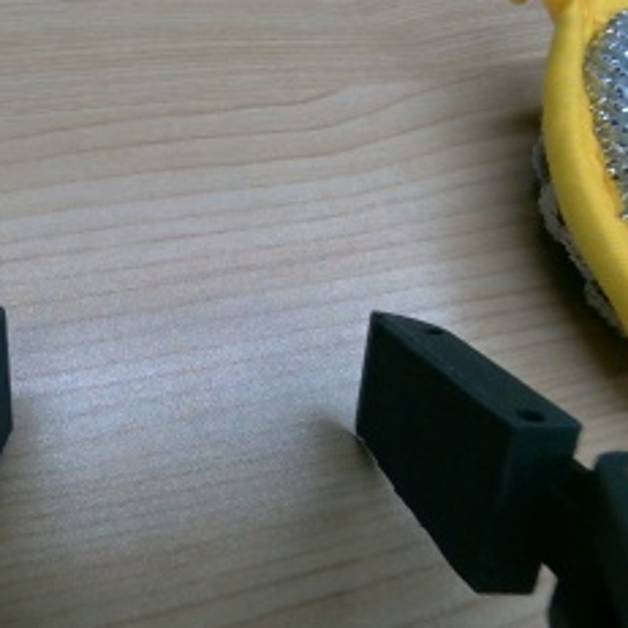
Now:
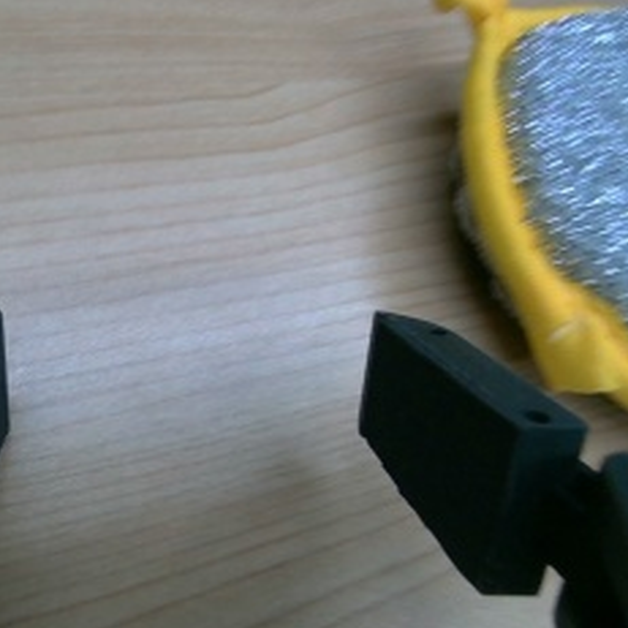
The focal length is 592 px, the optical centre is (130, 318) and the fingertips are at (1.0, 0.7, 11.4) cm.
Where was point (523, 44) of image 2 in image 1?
[613, 28]
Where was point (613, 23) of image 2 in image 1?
out of view
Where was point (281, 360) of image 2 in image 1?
[339, 370]
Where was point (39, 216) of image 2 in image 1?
[88, 224]
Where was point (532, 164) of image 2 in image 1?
out of view
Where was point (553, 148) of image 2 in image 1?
out of view
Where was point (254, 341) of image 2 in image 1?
[311, 350]
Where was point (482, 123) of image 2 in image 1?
[569, 112]
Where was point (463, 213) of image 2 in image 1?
[549, 211]
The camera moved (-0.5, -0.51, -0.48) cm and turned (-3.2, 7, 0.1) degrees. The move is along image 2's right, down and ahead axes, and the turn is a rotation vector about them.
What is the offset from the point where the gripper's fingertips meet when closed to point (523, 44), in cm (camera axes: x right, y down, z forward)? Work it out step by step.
In image 1: (613, 28)
Lens distortion: small
Without the rotation = (613, 28) rotated by (3.2, -7, -0.1) degrees = (514, 12)
Disparity in y = 12 − 44 = -32 px
Pixels from centre = 12 − 318 = -306 px
Depth = (focal length × move down − pixels from centre × move ahead) / disparity = (592 × (-0.51) − (-306) × (-0.48)) / (-32) = (-301.92 − 146.88) / (-32) = -448.8 / (-32) = 14.0 cm
Right of the camera ≈ 9.4 cm
Down from the camera ≈ -6.6 cm
Offset = (right, down, depth) − fingertips = (9.4, -6.6, 14.0) − (1.0, 0.7, 11.4) = (8.4, -7.3, 2.6) cm
Would the fingertips close on that exact spot? no
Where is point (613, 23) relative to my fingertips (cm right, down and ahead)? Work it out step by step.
In image 1: out of view, so can't triangulate
Depth by eye ≈ 14.7 cm
Right of the camera = (x − centre x) × depth / focal length = (613 − 130) × 14.7 / 592 = 12.0 cm
Down from the camera = (y − centre y) × depth / focal length = (23 − 318) × 14.7 / 592 = -7.3 cm
Offset = (right, down, depth) − fingertips = (12.0, -7.3, 14.7) − (1.0, 0.7, 11.4) = (11.0, -8.0, 3.3) cm
Would the fingertips close on that exact spot? no
